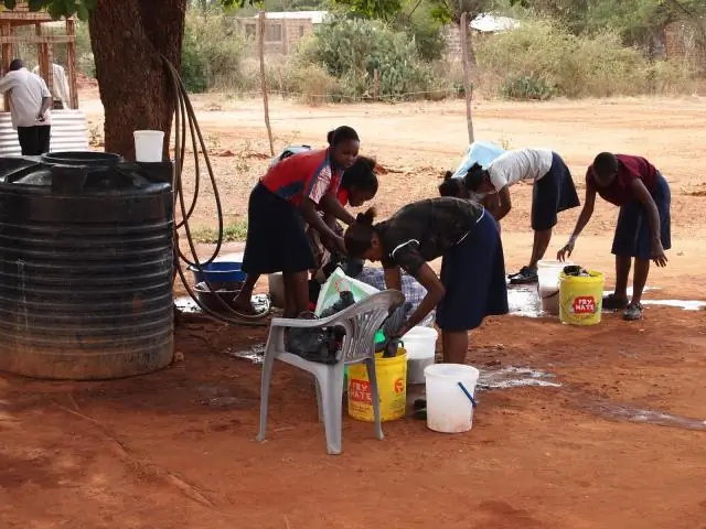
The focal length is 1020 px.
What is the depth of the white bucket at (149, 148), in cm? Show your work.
Opposite edges: (148, 129), (148, 162)
True size ≈ 18.7 cm
Size in the image = 162 - 129 = 33 px
Distance = focal length × true size / size in the image = 1020 × 18.7 / 33 = 578.0 cm
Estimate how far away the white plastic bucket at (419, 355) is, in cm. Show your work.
Opposite edges: (421, 326), (413, 384)
True size ≈ 32.1 cm
Size in the image = √((421 - 413)² + (384 - 326)²) = 59 px
Distance = focal length × true size / size in the image = 1020 × 32.1 / 59 = 554.9 cm
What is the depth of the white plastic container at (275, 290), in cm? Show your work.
Opposite edges: (276, 272), (277, 307)
True size ≈ 25.8 cm
Size in the image = √((277 - 276)² + (307 - 272)²) = 35 px
Distance = focal length × true size / size in the image = 1020 × 25.8 / 35 = 751.9 cm
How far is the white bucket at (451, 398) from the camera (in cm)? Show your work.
Opposite edges: (451, 363), (451, 433)
True size ≈ 32.8 cm
Size in the image = 433 - 363 = 70 px
Distance = focal length × true size / size in the image = 1020 × 32.8 / 70 = 477.9 cm
